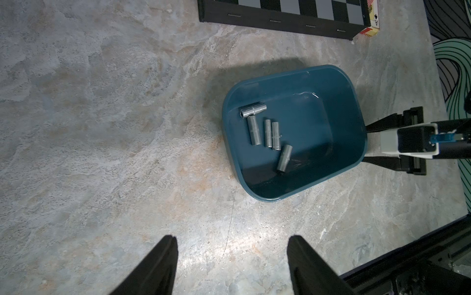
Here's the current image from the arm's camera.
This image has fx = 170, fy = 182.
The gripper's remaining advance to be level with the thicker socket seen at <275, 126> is 0.22 m.
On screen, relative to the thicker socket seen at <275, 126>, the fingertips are lower.
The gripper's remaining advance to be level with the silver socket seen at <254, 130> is 0.21 m.
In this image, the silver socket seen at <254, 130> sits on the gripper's right.
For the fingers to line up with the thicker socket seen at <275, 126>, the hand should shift 0.08 m to the right.
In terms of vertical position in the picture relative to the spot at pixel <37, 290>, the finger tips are further up.
